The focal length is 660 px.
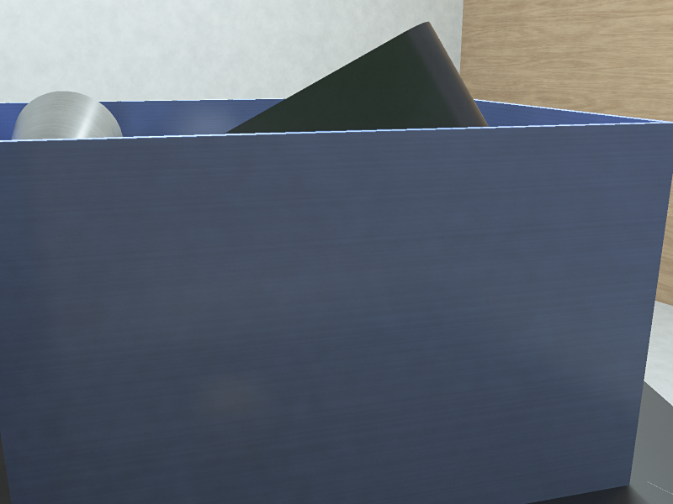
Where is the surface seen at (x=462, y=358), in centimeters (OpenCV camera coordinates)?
(6.7, 5.7, 35.2)

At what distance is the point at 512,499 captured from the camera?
1.269ft

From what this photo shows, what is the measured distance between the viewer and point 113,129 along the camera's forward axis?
47.3 cm

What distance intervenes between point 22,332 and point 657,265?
327mm

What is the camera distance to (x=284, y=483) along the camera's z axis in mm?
345

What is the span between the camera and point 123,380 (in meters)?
0.307

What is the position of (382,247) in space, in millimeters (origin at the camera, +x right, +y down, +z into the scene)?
(22, -2, 323)

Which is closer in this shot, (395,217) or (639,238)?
(395,217)

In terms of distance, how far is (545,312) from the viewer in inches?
14.07

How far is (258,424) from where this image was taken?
0.332 metres

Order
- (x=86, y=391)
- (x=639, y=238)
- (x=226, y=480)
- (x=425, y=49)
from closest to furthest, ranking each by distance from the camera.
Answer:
1. (x=86, y=391)
2. (x=226, y=480)
3. (x=639, y=238)
4. (x=425, y=49)

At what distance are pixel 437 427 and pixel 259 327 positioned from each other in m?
0.118

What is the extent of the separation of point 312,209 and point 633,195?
0.175 metres

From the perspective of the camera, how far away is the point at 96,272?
291 mm

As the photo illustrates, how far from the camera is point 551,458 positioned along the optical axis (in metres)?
0.386

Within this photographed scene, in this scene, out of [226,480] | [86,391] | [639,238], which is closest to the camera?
[86,391]

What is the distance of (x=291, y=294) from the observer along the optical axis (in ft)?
1.041

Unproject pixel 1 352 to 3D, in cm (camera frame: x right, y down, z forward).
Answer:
(-14.7, 4.4, 29.0)

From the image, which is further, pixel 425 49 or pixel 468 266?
pixel 425 49

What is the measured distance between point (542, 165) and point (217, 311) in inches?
6.93

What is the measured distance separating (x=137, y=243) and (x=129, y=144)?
44 millimetres

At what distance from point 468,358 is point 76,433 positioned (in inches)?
7.82
